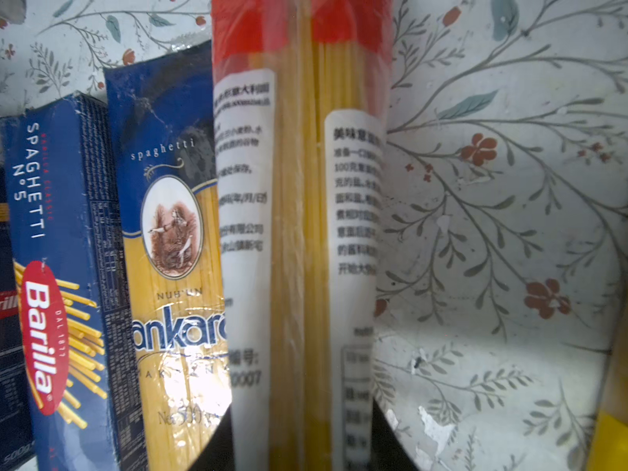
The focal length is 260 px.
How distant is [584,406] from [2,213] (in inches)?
14.19

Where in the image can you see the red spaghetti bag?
(296, 244)

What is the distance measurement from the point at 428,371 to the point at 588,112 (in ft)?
0.464

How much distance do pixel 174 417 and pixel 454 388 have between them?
0.511 ft

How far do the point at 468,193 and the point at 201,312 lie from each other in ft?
0.515

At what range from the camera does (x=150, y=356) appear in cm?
15.4

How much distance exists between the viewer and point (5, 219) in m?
0.178

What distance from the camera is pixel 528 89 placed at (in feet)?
0.437

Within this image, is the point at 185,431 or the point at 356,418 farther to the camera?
the point at 185,431

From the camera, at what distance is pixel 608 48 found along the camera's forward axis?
0.126 meters

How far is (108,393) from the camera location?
0.151 meters

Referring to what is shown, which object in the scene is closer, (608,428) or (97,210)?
(608,428)

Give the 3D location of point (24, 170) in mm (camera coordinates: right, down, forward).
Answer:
(-178, -37, 155)

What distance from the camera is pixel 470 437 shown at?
5.57 inches

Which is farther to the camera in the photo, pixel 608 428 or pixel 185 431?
pixel 185 431

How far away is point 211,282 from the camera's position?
149 mm

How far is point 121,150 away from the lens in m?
0.155

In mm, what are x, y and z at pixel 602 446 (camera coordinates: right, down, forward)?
(127, 87, 123)
